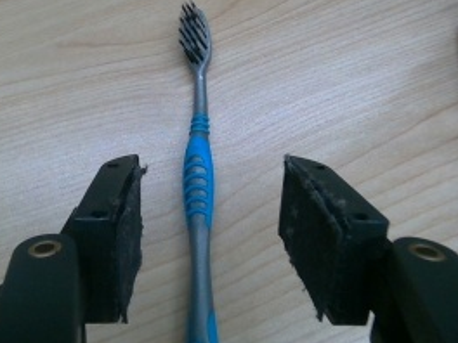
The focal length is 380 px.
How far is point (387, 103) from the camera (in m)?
0.175
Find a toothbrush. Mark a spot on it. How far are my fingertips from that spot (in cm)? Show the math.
Where the fingertips would meet: at (207, 189), depth: about 11.4 cm
Toothbrush: at (202, 342), depth: about 13.4 cm
Ahead = object depth - fingertip depth = 13.4 - 11.4 = 2.0 cm
Right of the fingertips: about 0.0 cm
Down from the fingertips: about 5.6 cm
Total distance = sqrt(ahead^2 + right^2 + down^2) = sqrt(2.0^2 + 0.0^2 + 5.6^2) = 5.9 cm
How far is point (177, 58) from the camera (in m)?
0.184
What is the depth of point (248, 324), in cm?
14.5
